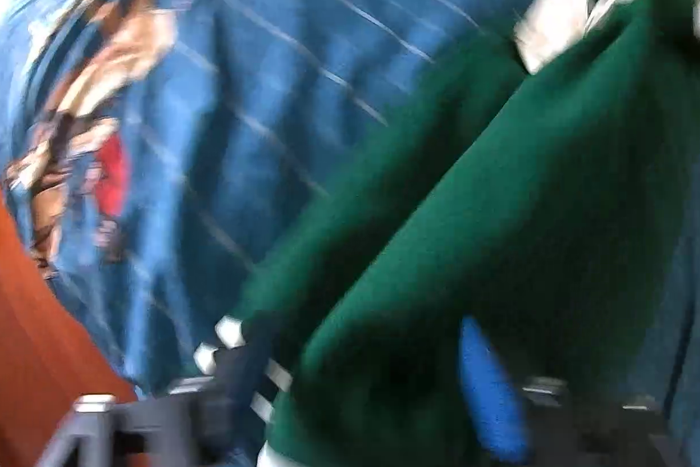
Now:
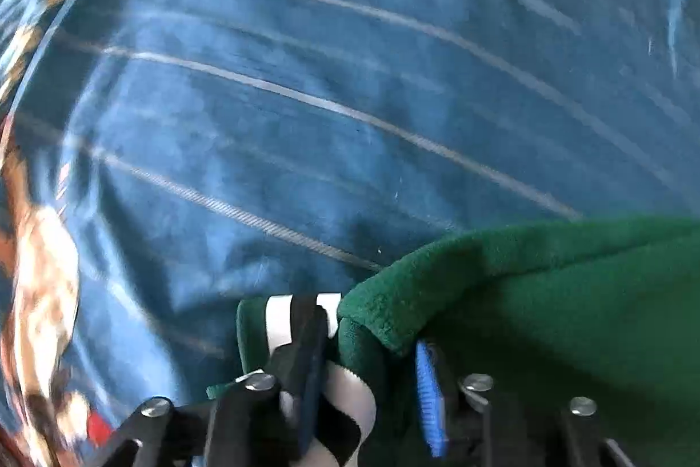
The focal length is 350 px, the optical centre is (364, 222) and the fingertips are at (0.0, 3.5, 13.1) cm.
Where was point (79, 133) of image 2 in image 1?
out of view
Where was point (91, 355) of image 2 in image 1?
[143, 92]
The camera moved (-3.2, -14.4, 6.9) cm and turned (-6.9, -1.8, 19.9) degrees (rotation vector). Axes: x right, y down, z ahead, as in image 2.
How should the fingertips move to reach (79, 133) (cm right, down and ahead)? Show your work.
Same point in image 1: out of view, so can't triangulate
Depth: about 16.6 cm
Right of the camera: about -18.6 cm
Down from the camera: about -5.8 cm
Offset = (right, down, depth) - fingertips = (-18.6, -5.8, 16.6) - (0.0, 3.5, 13.1) = (-18.6, -9.3, 3.5) cm
Between the fingers? no
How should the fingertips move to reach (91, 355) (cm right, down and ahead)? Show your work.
Same point in image 1: (143, 92)
Lens distortion: too large to triangulate
Depth: about 15.3 cm
Right of the camera: about -16.7 cm
Down from the camera: about 8.1 cm
Offset = (right, down, depth) - fingertips = (-16.7, 8.1, 15.3) - (0.0, 3.5, 13.1) = (-16.7, 4.6, 2.2) cm
Between the fingers? no
